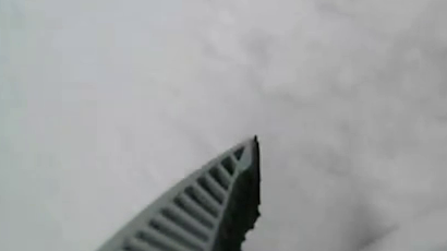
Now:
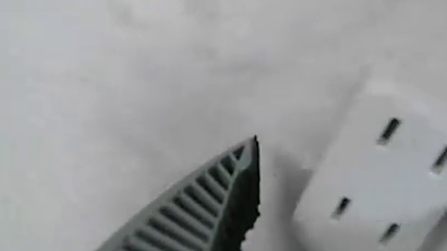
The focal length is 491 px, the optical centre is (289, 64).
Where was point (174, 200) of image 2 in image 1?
on the gripper
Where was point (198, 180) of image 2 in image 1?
on the gripper
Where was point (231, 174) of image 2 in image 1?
on the gripper
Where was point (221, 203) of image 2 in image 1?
on the gripper
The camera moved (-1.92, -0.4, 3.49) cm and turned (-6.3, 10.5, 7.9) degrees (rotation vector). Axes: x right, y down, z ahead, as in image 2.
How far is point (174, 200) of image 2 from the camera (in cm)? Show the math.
In image 1: it moves with the camera, so can't triangulate
Depth: about 10.0 cm
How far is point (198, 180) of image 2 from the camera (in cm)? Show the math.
In image 1: it moves with the camera, so can't triangulate
Depth: about 10.6 cm
